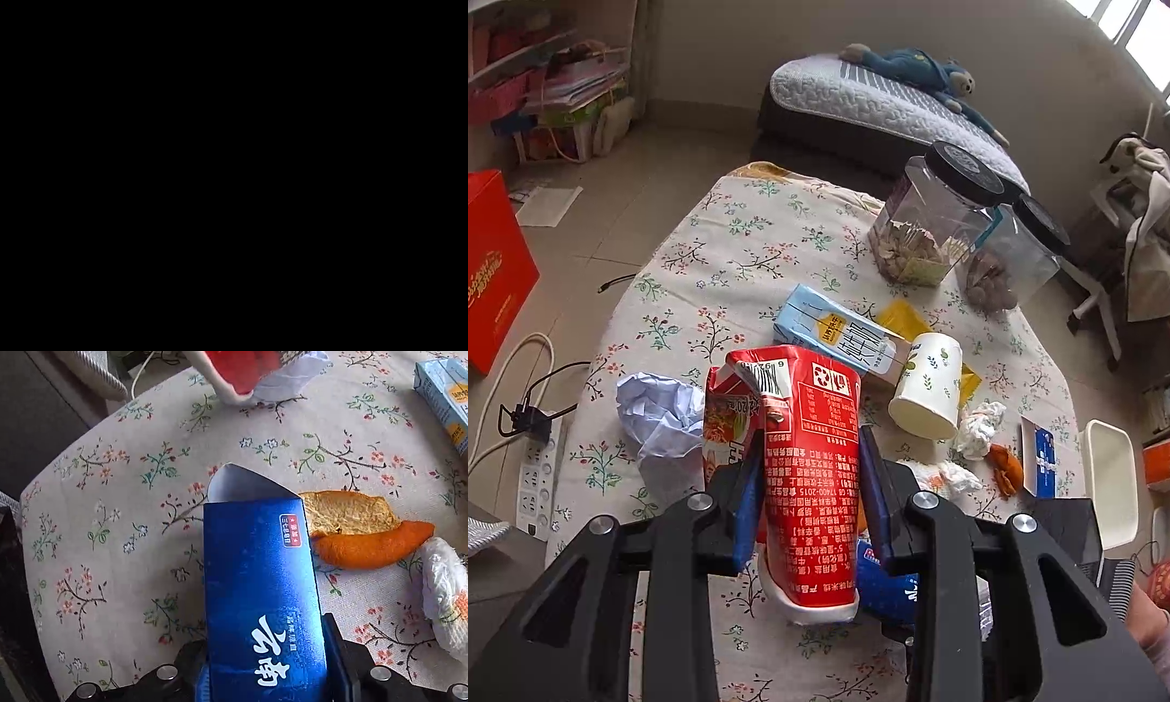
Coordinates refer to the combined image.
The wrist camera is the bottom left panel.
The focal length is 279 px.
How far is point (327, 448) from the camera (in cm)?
18.1
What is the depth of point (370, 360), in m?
0.210
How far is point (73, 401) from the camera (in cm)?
20.7
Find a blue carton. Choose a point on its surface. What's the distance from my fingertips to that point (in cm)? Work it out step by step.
Where the fingertips would meet: at (278, 630), depth ≈ 12.9 cm
Blue carton: at (267, 619), depth ≈ 9.2 cm
Ahead = object depth − fingertip depth = 9.2 − 12.9 = -3.7 cm
Right of the fingertips ≈ -0.4 cm
Down from the fingertips ≈ -1.4 cm
Distance = √(ahead² + right² + down²) = √((-3.7)² + (-0.4)² + (-1.4)²) = 4.0 cm
